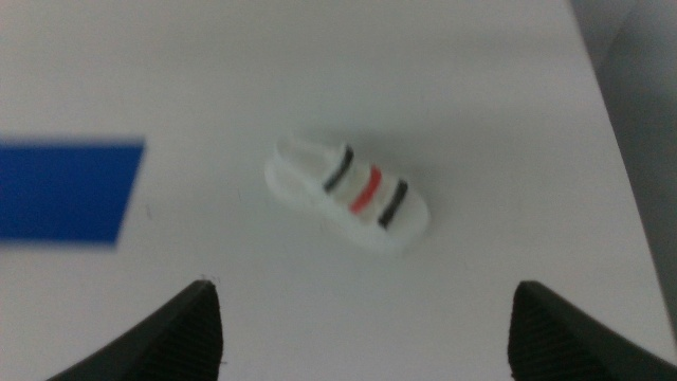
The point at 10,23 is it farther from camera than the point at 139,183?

Yes.

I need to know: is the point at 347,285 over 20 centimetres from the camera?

Yes.

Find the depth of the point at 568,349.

9.0 centimetres.

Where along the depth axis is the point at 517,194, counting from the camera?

36.6 centimetres.

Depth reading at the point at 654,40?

58.7 centimetres.

